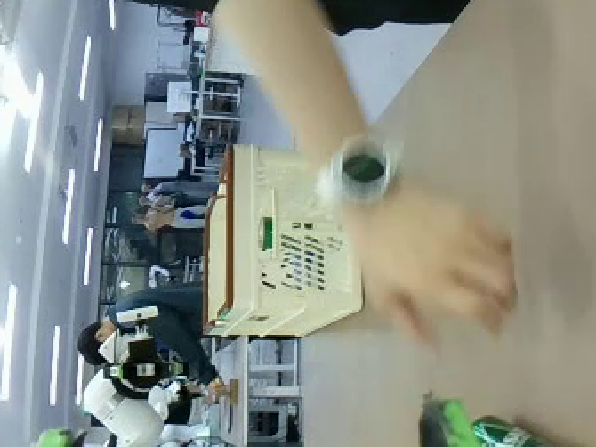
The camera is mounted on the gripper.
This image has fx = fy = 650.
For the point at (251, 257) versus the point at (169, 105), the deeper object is the point at (169, 105).
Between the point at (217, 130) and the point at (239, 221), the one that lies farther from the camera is the point at (217, 130).
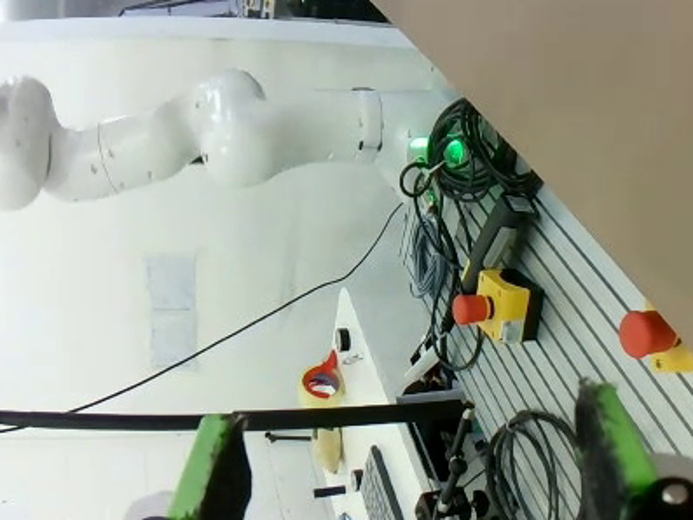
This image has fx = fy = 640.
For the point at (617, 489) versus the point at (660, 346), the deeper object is the point at (660, 346).
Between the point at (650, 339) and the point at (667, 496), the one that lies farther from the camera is the point at (650, 339).
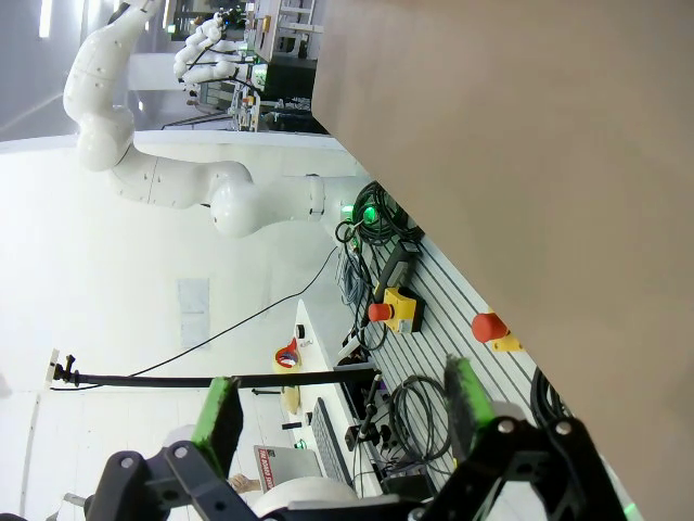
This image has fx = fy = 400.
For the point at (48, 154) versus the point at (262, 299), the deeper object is the point at (262, 299).
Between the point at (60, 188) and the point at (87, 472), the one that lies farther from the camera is the point at (87, 472).
